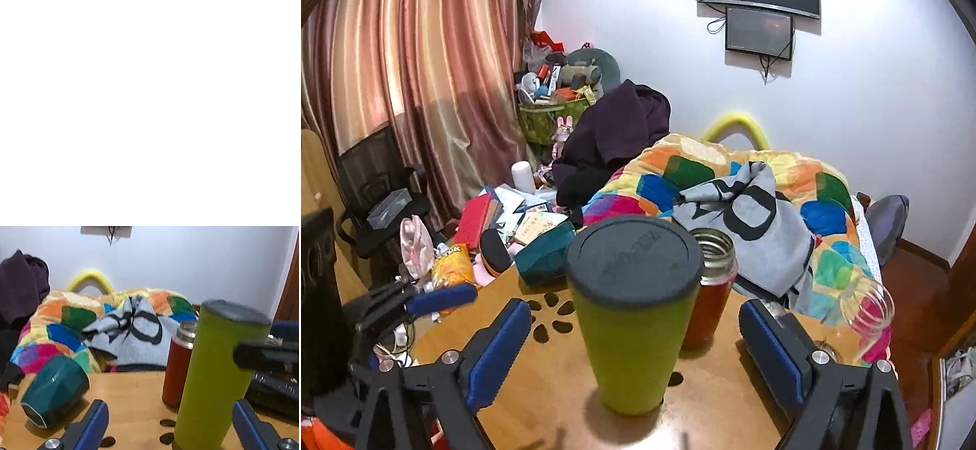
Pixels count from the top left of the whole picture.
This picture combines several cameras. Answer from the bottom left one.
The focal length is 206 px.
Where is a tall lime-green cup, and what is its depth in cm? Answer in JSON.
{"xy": [212, 381], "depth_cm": 17.3}
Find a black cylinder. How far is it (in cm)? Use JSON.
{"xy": [284, 397], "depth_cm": 30.1}
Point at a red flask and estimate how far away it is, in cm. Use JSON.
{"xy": [179, 364], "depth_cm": 28.1}
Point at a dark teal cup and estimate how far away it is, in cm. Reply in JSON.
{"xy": [54, 391], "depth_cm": 21.9}
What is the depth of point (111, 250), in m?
1.518
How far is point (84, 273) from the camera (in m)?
1.523
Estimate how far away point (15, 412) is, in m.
0.224
